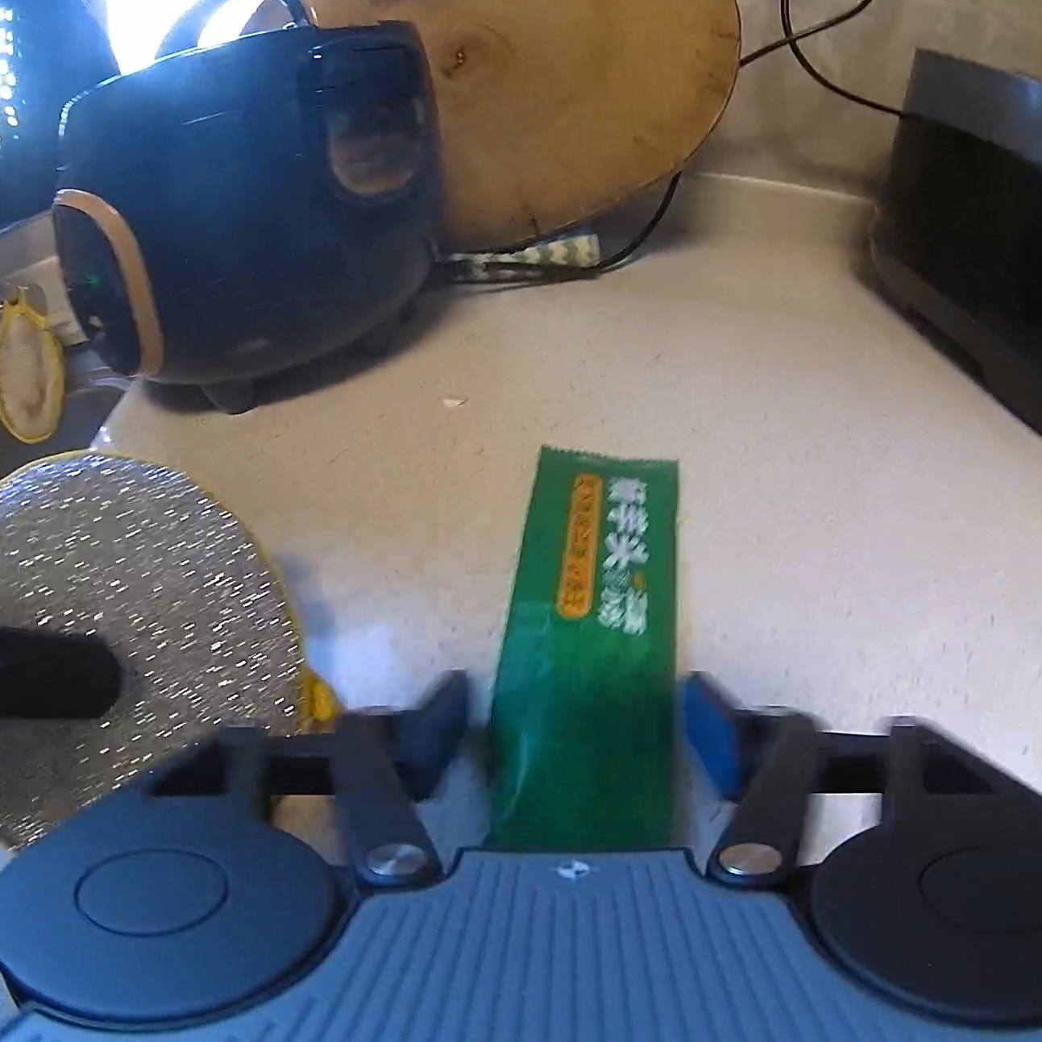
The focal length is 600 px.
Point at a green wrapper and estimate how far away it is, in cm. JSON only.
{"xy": [583, 708], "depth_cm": 16.8}
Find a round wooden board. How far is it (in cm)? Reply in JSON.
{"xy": [569, 101], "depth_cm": 32.8}
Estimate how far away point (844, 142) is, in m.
0.467
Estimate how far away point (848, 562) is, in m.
0.226
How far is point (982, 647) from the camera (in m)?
0.199
